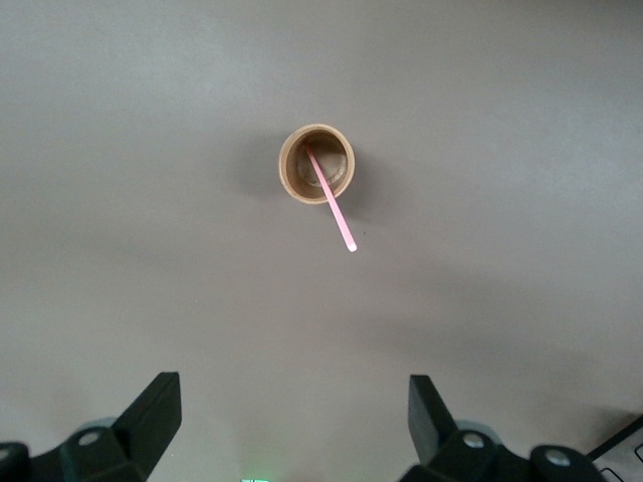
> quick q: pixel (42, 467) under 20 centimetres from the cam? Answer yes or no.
Yes
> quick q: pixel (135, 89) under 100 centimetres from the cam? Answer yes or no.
Yes
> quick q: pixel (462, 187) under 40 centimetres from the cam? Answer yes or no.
No
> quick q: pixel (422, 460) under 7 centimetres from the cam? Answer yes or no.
No
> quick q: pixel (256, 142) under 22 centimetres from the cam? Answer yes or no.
No
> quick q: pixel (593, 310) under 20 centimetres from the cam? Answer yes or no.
No
